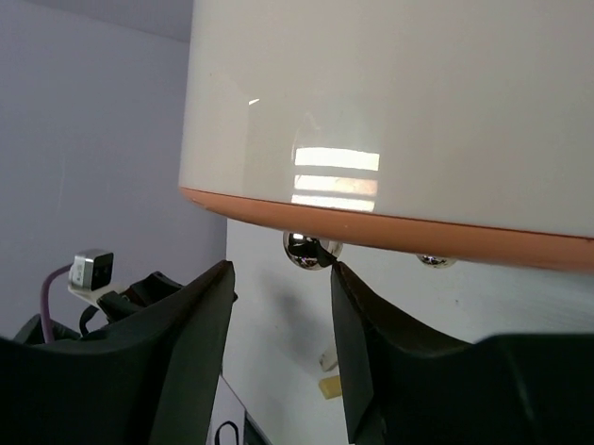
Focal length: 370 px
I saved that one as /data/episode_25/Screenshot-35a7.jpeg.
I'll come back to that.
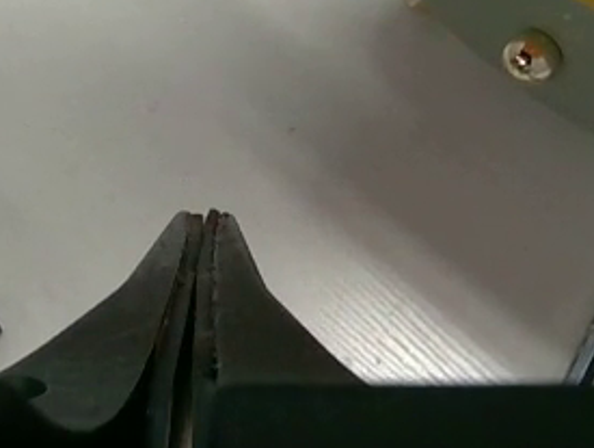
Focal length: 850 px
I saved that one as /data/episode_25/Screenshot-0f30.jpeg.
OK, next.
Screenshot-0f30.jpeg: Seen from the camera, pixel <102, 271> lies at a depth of 382 mm.
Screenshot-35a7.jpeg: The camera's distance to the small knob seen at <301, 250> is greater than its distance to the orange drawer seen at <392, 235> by 68 mm.
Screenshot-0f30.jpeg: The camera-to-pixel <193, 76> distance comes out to 420 mm.
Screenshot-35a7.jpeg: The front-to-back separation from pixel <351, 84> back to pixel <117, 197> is 677 mm.
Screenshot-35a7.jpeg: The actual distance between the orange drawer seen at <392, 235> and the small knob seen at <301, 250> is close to 70 mm.
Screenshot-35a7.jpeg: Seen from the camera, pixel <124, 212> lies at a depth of 759 mm.
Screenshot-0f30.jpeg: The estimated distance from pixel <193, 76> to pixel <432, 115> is 120 mm.
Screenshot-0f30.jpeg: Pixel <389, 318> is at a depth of 361 mm.
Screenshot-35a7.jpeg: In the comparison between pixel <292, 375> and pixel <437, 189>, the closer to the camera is pixel <437, 189>.
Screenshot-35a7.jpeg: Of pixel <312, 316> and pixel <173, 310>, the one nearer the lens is pixel <173, 310>.
